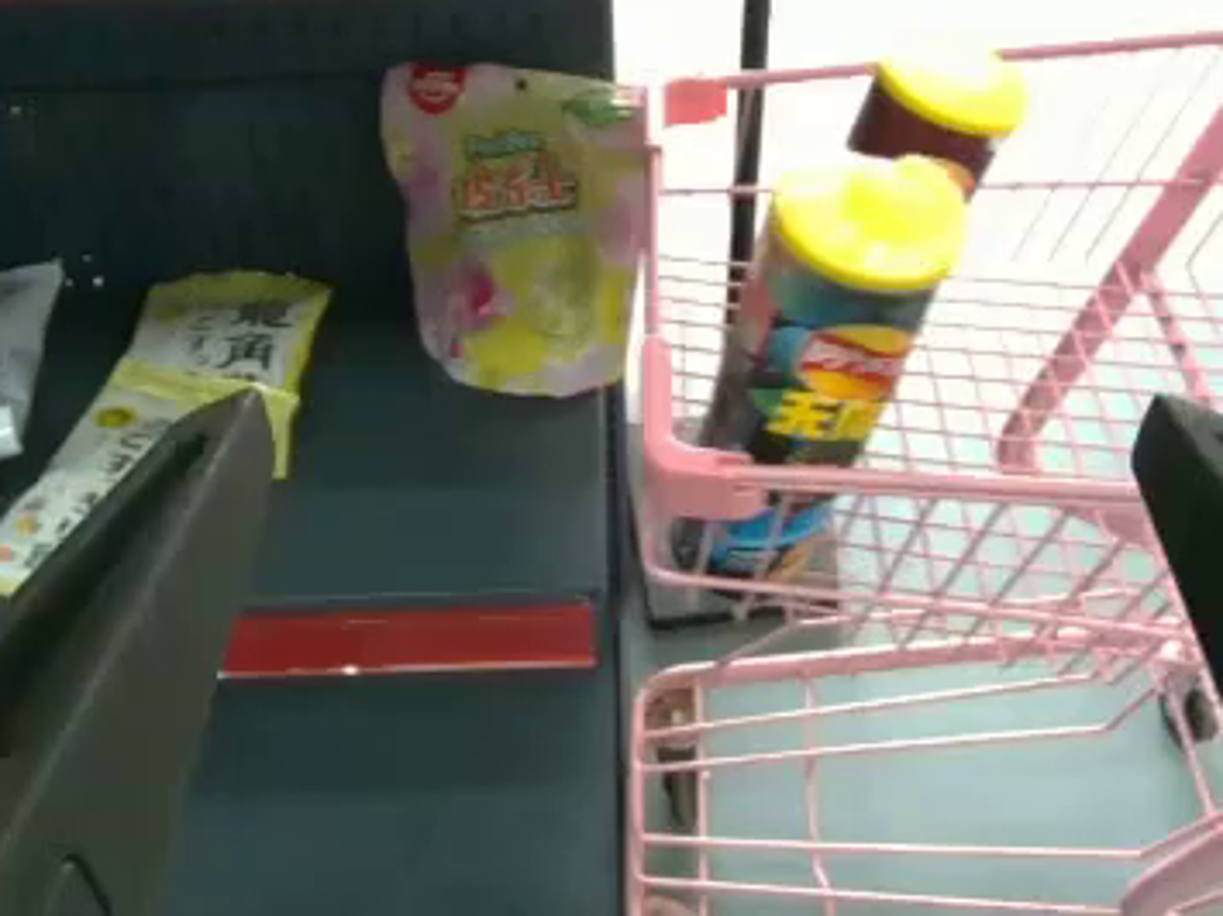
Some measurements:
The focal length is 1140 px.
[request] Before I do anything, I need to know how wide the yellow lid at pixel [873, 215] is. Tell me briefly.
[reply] Width-wise, the yellow lid at pixel [873, 215] comes in at 2.5 in.
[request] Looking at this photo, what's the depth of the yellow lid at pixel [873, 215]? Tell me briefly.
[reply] The camera is separated from the yellow lid at pixel [873, 215] by 15.2 in.
